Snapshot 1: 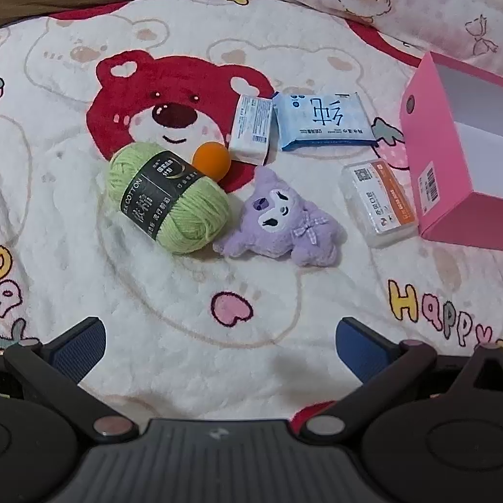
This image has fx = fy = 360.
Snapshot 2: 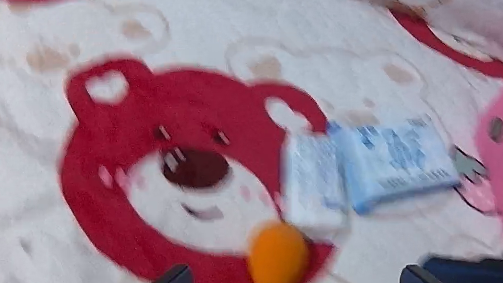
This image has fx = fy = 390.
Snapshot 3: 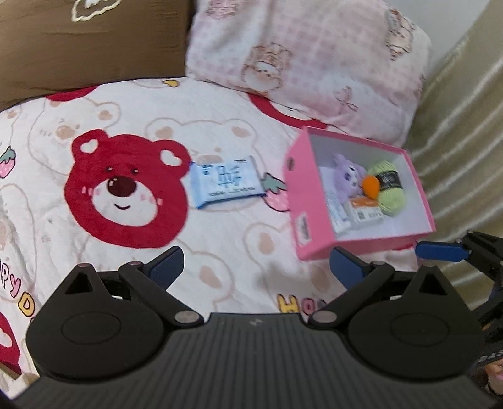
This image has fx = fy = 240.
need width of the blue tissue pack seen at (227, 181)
2.7 inches
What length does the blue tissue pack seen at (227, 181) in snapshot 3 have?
5.0 inches
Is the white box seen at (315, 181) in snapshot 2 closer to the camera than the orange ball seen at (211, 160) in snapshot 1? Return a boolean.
true
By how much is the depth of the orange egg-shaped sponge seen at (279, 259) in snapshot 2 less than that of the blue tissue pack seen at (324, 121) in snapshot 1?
6.0 inches
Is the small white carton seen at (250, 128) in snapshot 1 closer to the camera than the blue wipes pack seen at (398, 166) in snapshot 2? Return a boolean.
false
